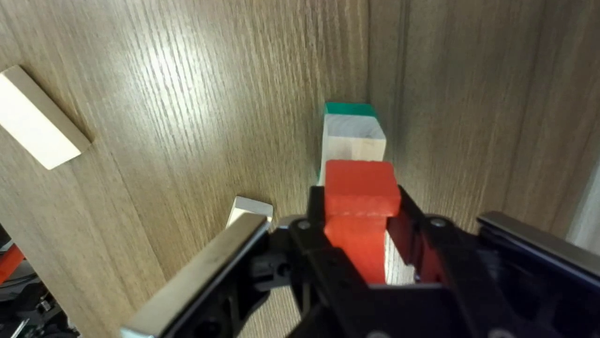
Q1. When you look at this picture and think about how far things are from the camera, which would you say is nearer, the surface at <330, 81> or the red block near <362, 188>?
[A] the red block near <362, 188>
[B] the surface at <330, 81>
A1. A

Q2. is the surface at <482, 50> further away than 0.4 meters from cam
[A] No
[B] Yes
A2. A

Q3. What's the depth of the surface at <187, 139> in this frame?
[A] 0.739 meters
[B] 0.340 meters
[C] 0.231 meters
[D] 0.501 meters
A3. C

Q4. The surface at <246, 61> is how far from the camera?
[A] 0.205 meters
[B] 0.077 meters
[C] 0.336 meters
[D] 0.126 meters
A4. A

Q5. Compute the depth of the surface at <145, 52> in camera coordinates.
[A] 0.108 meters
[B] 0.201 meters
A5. B

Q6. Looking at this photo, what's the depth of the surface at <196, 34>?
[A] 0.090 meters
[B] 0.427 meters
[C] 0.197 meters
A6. C

